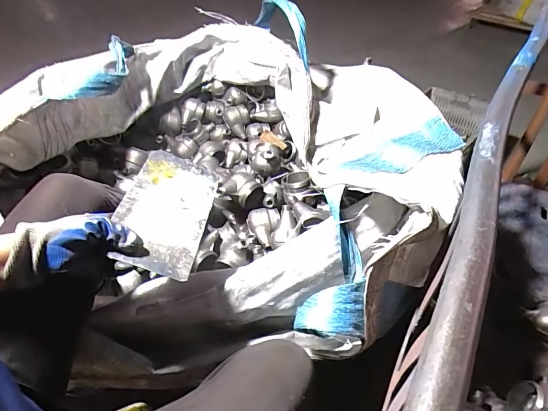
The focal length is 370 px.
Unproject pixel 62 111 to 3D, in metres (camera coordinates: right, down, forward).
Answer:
(-0.521, -0.231, 0.918)

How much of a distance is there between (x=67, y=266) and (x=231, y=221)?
23.64 inches

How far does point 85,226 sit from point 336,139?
584mm

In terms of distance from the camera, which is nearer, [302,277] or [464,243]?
[464,243]

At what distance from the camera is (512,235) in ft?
3.637

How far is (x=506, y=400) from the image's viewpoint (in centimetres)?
75.4

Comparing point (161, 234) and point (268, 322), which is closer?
point (161, 234)

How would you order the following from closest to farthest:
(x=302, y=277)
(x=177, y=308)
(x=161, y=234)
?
(x=161, y=234) < (x=177, y=308) < (x=302, y=277)

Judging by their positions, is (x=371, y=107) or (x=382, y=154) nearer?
(x=382, y=154)

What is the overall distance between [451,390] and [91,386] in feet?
2.020

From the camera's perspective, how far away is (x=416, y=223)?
53.2cm

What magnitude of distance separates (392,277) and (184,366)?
343 millimetres

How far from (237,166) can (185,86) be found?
315 mm

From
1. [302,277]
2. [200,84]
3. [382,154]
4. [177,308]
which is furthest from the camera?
[200,84]

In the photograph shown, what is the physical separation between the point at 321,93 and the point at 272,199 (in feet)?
1.233

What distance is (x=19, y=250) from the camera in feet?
1.332

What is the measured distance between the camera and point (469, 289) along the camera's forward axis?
278 mm

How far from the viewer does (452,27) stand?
2.109m

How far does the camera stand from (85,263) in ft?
1.420

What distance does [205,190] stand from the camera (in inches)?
23.32

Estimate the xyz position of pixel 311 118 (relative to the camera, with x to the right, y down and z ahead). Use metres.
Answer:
(0.091, -0.210, 0.901)

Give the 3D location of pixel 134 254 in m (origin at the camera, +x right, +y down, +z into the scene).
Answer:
(-0.171, 0.060, 0.457)

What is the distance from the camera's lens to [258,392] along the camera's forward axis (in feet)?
1.402
